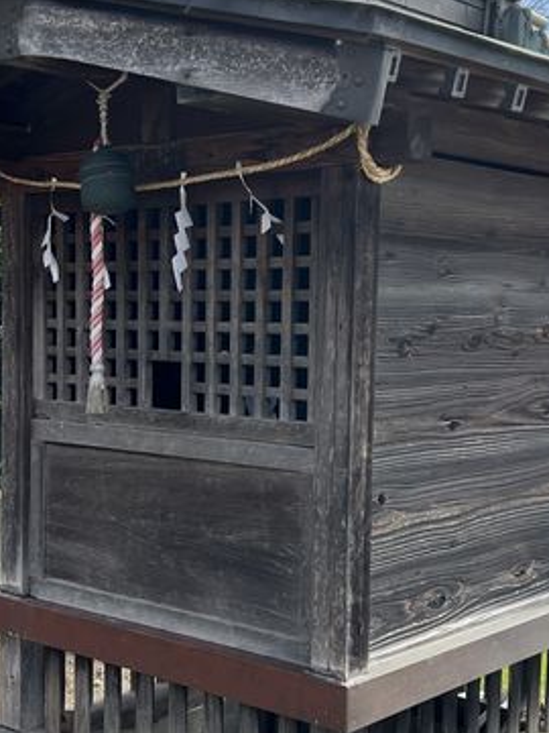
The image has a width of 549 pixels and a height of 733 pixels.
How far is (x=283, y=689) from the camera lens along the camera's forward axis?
3.18 m

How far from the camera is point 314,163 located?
3.11 meters

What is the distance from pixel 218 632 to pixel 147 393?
807mm

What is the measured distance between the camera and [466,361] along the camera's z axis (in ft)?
11.8

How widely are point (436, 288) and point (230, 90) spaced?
1066 mm

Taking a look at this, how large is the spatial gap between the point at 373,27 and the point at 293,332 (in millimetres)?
1050

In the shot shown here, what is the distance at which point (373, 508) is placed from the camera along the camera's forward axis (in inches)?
127

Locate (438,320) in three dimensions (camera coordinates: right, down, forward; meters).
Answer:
(0.50, -0.14, 3.46)

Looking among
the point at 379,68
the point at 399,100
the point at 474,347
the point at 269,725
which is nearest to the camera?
the point at 379,68

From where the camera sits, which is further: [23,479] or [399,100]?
[23,479]

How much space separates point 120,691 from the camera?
3727 mm

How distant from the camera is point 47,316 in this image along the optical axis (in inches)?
155

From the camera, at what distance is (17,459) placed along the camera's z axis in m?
3.95

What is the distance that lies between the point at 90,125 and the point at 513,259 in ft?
4.92

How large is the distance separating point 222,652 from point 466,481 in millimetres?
973

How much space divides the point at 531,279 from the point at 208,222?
1191 millimetres

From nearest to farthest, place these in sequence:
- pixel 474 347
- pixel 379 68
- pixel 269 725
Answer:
pixel 379 68 < pixel 474 347 < pixel 269 725

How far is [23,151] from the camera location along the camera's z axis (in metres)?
3.91

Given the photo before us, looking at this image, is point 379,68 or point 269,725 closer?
point 379,68

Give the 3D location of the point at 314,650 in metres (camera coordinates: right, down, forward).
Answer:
(0.11, 0.82, 3.16)

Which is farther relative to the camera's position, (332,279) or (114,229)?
(114,229)

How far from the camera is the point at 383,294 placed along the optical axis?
10.6 ft

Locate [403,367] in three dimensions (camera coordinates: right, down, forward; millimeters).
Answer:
(384, 5, 3335)
